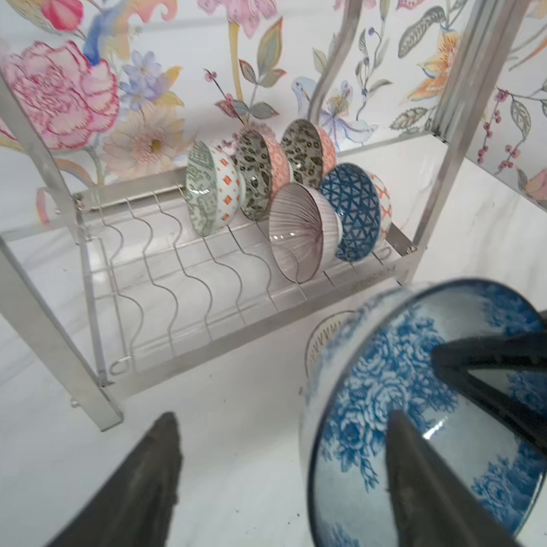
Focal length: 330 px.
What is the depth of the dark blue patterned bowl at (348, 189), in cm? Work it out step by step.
True size ≈ 11.3 cm
Opposite edges: (341, 163), (365, 257)
Size in pixels = sqrt((365 - 341)^2 + (257 - 163)^2) = 97 px
Depth = focal length * true size / size in pixels = 330 * 11.3 / 97 = 38.4 cm
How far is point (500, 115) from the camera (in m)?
0.686
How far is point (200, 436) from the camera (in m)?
0.320
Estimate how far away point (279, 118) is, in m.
0.631
